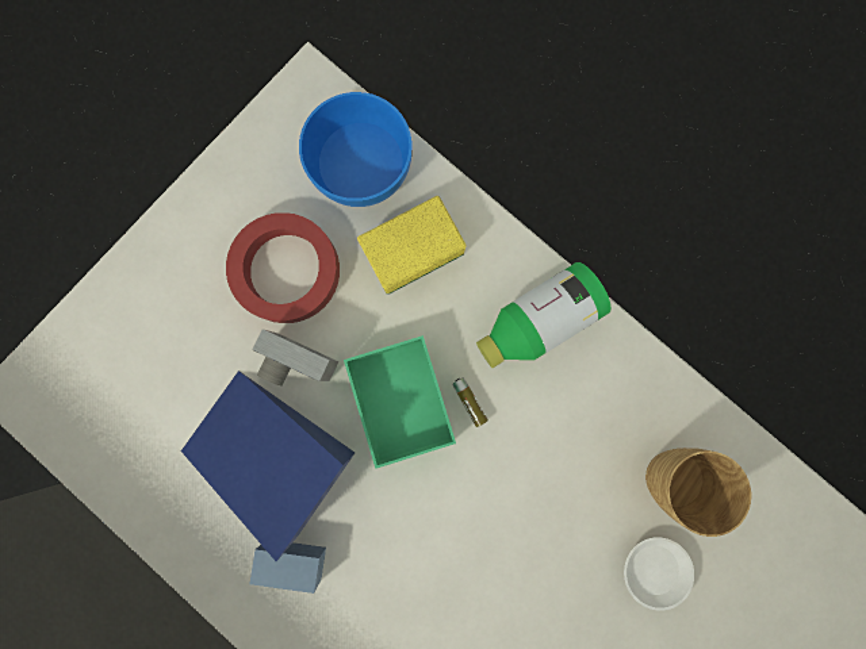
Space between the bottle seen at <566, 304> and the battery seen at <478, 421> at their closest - 3 centimeters
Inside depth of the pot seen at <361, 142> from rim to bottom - 4 centimeters
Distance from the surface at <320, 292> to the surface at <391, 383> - 12 centimeters
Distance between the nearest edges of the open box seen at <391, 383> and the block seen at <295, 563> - 10 centimeters
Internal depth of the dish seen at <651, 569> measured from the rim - 1 centimeter
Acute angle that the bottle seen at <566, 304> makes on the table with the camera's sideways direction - 32 degrees
